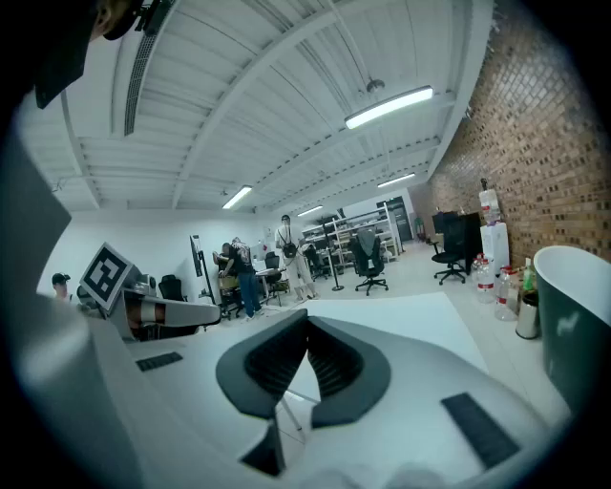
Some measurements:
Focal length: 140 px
Is the distance from the camera to the point at (438, 267) greater than the distance to the point at (236, 155)? Return a boolean.
Answer: true
Is the distance from the camera to the point at (258, 231) greater than the distance to the point at (243, 187)? Return a boolean.
Answer: true
Is the distance from the camera to the point at (221, 241) greater than the distance to the point at (180, 270)? Return a boolean.
Answer: true
What distance separates the point at (203, 230) from the camera? No need to be exact. Use a full sentence.
Answer: In this image, the depth of the point at (203, 230) is roughly 3.4 meters.
